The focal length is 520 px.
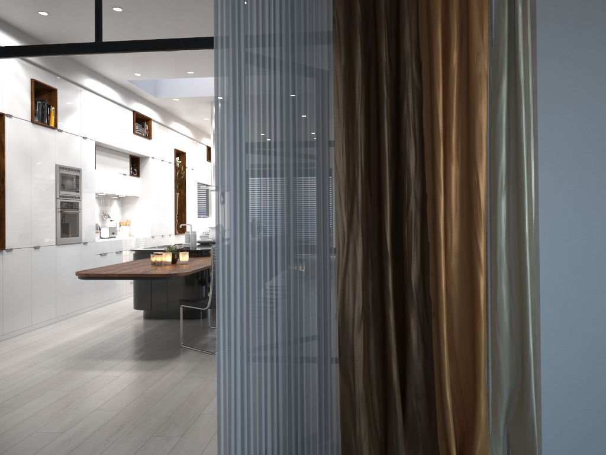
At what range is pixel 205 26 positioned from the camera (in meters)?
2.59

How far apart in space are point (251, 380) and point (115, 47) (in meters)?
1.74

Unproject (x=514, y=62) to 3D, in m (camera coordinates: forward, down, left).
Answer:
(2.15, -0.62, -0.87)

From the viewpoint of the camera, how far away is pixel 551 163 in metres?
2.20

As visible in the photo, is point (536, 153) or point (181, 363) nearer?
point (536, 153)

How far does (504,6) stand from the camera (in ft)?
7.04

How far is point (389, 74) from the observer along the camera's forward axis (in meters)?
2.20

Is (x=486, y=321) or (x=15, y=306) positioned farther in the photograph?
(x=15, y=306)

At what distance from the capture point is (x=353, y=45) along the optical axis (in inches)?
84.0

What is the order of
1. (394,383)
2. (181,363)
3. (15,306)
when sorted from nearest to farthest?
1. (394,383)
2. (181,363)
3. (15,306)

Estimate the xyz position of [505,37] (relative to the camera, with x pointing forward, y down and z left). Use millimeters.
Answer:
(2142, -718, -828)

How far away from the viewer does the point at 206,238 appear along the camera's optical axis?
794 cm

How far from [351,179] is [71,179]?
589 centimetres

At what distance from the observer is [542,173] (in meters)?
2.20

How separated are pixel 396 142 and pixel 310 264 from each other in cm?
63

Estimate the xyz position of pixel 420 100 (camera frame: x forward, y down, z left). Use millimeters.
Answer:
(2178, -470, -488)

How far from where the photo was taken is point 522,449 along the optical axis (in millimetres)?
2084

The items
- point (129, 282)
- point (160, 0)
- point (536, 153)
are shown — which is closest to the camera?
point (536, 153)

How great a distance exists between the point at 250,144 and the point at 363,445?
1.31 m

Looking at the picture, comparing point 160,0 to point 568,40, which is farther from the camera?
point 160,0

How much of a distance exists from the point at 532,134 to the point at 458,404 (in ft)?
3.75

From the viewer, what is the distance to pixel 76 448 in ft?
9.49

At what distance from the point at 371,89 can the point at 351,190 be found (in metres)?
0.44
